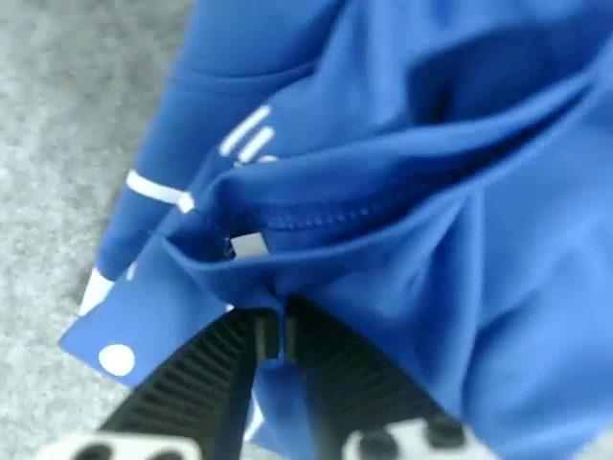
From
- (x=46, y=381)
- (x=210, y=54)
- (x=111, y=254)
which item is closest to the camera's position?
(x=210, y=54)

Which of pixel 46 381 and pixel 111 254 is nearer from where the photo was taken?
pixel 111 254

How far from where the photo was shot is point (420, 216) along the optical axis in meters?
0.10

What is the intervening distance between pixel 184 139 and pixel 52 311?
8.4cm

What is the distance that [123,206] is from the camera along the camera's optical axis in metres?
0.12

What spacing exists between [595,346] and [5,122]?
0.581ft

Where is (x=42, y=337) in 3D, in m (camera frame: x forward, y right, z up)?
(0.153, -0.093, -0.038)

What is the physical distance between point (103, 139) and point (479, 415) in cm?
13.2

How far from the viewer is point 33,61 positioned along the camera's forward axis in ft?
0.40

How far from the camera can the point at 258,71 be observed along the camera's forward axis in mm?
107

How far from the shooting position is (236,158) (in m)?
0.11

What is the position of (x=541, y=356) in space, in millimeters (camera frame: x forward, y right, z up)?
(115, 62, -33)

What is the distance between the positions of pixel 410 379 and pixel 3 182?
0.429 ft

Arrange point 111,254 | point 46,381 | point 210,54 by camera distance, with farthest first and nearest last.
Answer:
point 46,381
point 111,254
point 210,54

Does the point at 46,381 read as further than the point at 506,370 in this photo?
Yes

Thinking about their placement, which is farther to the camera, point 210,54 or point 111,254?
point 111,254

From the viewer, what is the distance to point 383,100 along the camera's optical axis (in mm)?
102

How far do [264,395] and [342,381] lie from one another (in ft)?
0.13

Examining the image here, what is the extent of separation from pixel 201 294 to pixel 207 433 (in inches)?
1.87

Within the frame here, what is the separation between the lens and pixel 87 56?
0.392 ft

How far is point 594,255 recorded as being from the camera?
110mm

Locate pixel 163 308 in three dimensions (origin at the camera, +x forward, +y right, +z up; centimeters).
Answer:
(12.3, -4.0, -2.2)

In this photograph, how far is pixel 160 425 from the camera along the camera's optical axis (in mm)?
81
